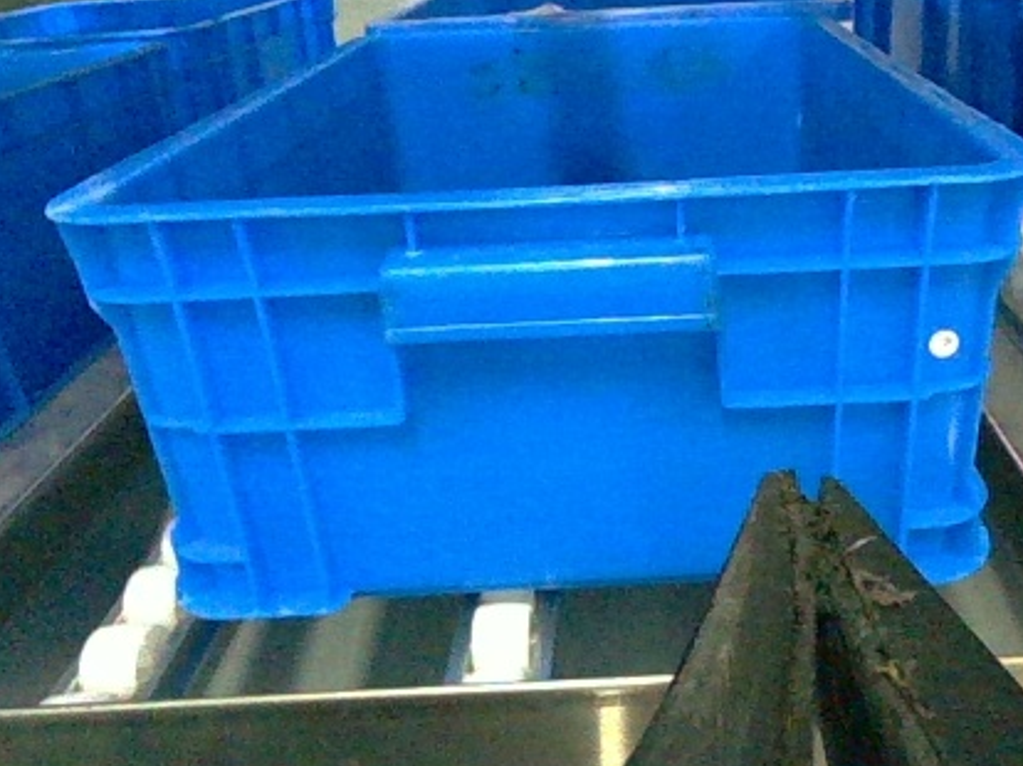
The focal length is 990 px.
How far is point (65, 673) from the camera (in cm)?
37.1
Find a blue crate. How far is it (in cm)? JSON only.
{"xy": [497, 297], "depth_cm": 30.4}
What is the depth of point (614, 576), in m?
0.38
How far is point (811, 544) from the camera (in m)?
0.09
